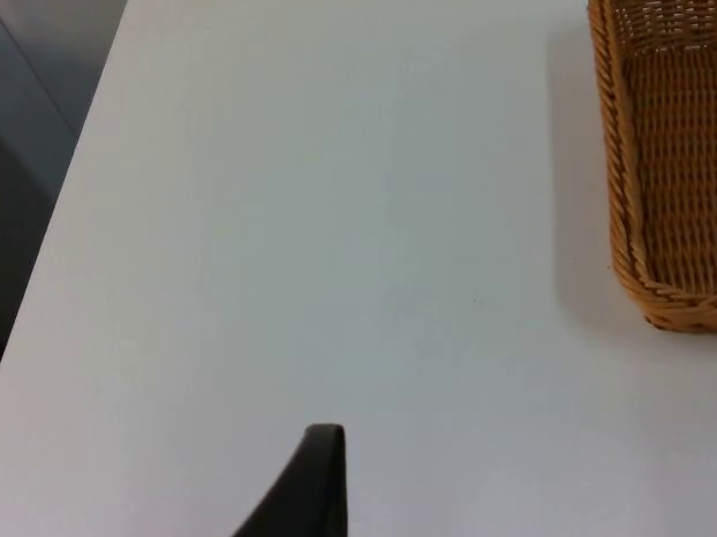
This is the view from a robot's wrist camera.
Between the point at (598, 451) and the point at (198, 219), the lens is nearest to the point at (598, 451).
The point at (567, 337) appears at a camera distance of 42.9 cm.
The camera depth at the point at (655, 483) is 10.6 cm.
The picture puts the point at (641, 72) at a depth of 53.2 cm.
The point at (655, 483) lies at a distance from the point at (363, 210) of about 41.0 cm.
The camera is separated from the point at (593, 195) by 48.8 cm.
